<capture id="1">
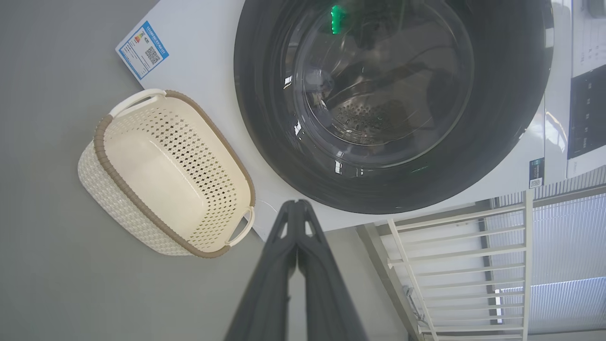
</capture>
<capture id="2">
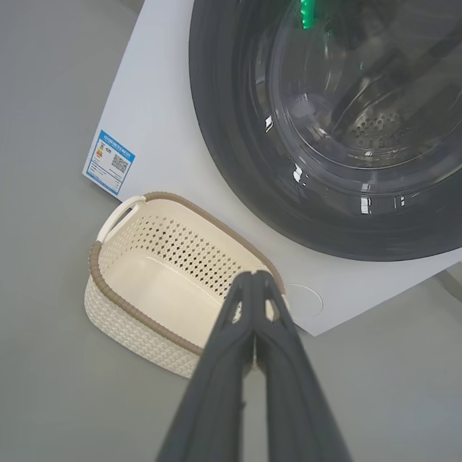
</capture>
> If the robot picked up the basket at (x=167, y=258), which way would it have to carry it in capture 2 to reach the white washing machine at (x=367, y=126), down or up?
Up.
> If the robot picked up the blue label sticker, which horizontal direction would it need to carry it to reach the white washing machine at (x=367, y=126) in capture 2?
Right.
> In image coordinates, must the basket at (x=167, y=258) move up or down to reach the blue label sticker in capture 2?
Up.
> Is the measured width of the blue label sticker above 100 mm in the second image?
No.
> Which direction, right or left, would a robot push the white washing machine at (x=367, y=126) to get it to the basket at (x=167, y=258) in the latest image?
Left.
